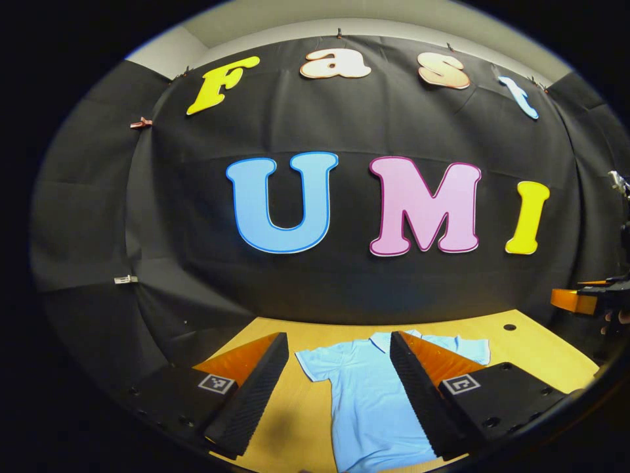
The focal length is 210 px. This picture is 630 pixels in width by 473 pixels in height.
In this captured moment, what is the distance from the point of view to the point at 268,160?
570mm

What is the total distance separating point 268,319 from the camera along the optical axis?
74.8 cm

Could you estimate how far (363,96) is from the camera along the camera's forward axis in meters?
0.507

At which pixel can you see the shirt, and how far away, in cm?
[367, 401], 31.0 cm

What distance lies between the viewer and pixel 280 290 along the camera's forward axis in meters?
0.665

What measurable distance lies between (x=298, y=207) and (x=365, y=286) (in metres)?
0.326

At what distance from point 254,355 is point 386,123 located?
0.652 metres

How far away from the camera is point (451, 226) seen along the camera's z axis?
20.50 inches

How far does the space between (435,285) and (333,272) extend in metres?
0.326

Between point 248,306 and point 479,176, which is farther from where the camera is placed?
point 248,306

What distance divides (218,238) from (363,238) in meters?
0.455

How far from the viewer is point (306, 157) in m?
0.555

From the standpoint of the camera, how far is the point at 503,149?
43.6 centimetres

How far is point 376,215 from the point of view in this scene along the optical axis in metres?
0.552

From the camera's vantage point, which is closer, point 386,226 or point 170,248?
point 386,226

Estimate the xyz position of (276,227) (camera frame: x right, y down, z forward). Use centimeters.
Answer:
(-11.0, -2.9, 59.9)

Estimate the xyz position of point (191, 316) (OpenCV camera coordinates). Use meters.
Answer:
(-0.492, 0.339, 0.668)
